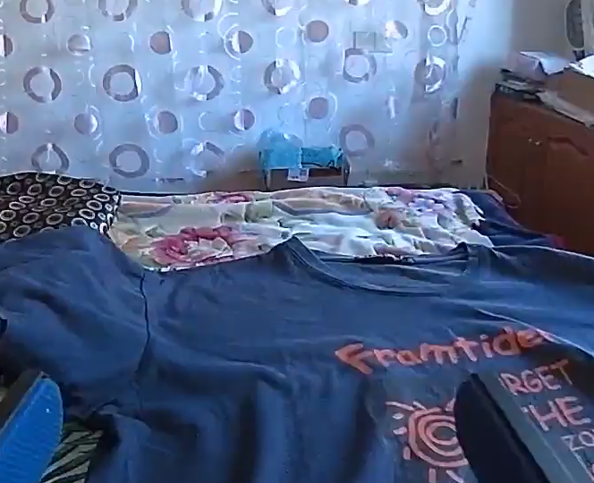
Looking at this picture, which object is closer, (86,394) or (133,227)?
(86,394)

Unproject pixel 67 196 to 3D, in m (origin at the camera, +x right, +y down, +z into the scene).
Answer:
(-0.198, -0.039, 0.448)

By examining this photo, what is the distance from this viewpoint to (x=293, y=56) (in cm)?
206.5

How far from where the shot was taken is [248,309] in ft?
1.434

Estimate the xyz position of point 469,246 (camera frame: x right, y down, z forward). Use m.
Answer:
(0.181, 0.005, 0.563)

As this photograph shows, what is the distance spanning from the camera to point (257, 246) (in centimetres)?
123.2

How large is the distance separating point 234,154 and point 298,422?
6.256 feet

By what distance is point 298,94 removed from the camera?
2.127m

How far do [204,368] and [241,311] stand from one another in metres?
0.092

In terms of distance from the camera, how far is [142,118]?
2030mm

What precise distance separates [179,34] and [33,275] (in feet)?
6.025

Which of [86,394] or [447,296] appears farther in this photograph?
[447,296]

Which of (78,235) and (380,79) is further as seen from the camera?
(380,79)

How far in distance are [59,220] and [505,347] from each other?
36.5cm

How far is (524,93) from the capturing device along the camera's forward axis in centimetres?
211.2

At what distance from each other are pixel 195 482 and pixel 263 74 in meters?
1.964

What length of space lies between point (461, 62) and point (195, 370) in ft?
7.130

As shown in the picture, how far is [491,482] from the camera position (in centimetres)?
8.9

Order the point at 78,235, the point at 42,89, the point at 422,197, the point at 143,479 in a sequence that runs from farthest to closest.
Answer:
the point at 42,89 → the point at 422,197 → the point at 78,235 → the point at 143,479

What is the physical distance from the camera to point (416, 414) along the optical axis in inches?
12.98

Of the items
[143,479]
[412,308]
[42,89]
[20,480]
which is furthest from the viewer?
[42,89]

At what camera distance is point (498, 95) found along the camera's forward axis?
7.357 ft

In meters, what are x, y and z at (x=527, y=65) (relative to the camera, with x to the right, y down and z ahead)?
(0.966, -0.721, 2.073)
